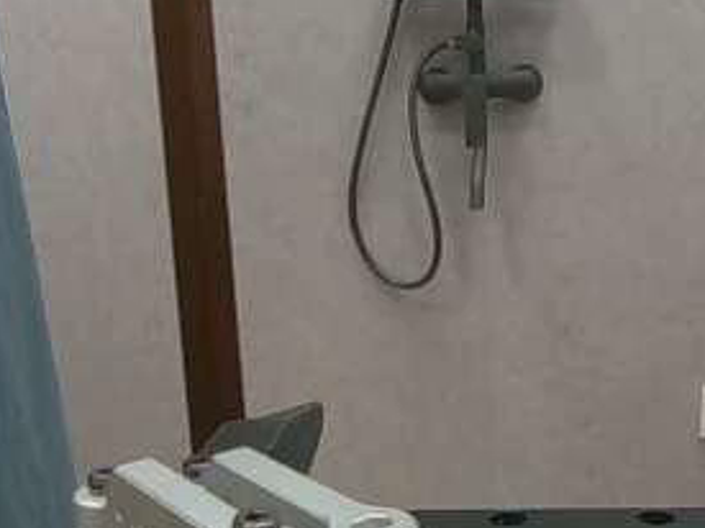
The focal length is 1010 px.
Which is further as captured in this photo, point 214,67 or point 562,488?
point 562,488

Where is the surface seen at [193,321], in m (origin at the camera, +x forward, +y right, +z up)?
(0.902, -0.132, -0.048)

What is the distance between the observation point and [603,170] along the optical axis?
5.123 feet

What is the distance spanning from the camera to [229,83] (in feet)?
5.384

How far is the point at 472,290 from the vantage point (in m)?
1.650

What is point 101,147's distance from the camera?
1729mm

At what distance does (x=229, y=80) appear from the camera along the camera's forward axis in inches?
64.58

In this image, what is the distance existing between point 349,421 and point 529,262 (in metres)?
0.408

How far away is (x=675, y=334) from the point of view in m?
1.595

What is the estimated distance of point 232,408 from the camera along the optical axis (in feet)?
3.058

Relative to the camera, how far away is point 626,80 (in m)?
1.523

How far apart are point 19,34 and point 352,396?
0.804 metres

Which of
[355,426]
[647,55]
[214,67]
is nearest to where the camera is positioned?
[214,67]

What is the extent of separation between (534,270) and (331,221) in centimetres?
33.9

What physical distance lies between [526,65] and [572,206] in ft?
0.776

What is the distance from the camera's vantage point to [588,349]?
1.631 meters

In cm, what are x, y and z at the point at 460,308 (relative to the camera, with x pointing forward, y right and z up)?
(166.1, 17.9, -7.3)

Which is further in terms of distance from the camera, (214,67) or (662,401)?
(662,401)

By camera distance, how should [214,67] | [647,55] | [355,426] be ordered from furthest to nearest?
[355,426]
[647,55]
[214,67]

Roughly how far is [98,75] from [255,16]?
0.918ft

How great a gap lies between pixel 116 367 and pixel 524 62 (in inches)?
33.92

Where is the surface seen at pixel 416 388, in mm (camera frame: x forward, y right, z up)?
(1708, 111, -206)

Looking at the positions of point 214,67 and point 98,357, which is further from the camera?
point 98,357
